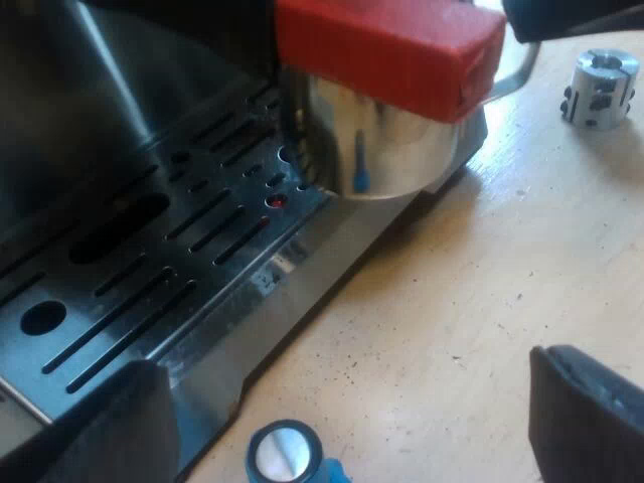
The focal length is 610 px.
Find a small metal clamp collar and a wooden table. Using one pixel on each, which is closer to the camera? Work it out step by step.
Small metal clamp collar: at (601, 88), depth ≈ 39.5 cm
Wooden table: at (483, 292), depth ≈ 32.3 cm
Comparison: 32.3 < 39.5
Answer: wooden table
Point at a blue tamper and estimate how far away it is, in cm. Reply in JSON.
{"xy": [287, 455], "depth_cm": 19.4}
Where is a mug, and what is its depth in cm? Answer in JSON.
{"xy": [387, 136], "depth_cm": 16.0}
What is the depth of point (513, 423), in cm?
27.0
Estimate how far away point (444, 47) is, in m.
0.114
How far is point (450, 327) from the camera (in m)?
0.309
